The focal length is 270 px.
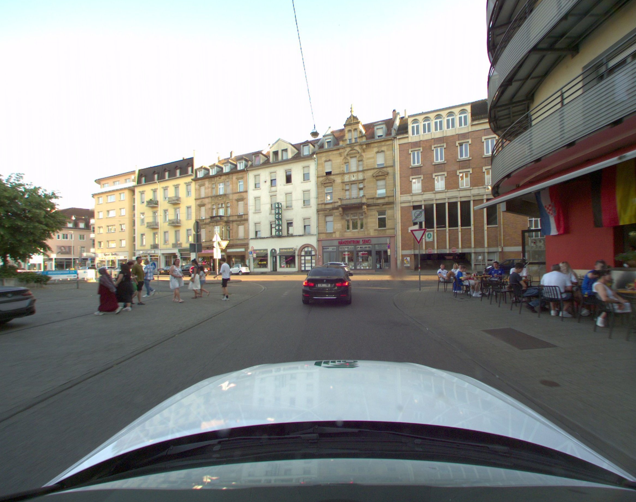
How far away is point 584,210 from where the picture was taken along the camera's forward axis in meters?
6.81

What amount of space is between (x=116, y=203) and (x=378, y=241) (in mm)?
54509

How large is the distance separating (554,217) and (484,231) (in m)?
24.1

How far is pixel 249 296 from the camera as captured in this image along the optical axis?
42.6 ft

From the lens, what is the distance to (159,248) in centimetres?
5063

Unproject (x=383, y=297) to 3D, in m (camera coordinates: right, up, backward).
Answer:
(2.84, -1.96, -11.15)

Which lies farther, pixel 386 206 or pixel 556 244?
pixel 386 206

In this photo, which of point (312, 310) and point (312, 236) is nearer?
point (312, 310)

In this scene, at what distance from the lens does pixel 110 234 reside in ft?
188

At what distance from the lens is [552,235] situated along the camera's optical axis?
8.01 m

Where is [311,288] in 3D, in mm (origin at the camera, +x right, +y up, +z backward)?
(-198, -1239, -8862)

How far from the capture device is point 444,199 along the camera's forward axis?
99.4ft

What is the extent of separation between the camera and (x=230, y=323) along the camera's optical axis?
23.7ft

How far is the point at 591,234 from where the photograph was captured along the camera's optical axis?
21.6 ft

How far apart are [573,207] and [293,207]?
3384cm

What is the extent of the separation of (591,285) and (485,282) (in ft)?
12.7

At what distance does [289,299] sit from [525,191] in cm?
871

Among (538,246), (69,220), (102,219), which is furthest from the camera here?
(102,219)

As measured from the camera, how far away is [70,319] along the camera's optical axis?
8074 mm

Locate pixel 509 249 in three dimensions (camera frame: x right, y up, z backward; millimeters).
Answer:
(20615, 113, -27299)

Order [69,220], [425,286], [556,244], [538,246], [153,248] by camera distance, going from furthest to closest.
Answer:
1. [153,248]
2. [69,220]
3. [425,286]
4. [538,246]
5. [556,244]

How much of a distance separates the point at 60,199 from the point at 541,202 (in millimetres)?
26195

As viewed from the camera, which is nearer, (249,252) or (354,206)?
(354,206)
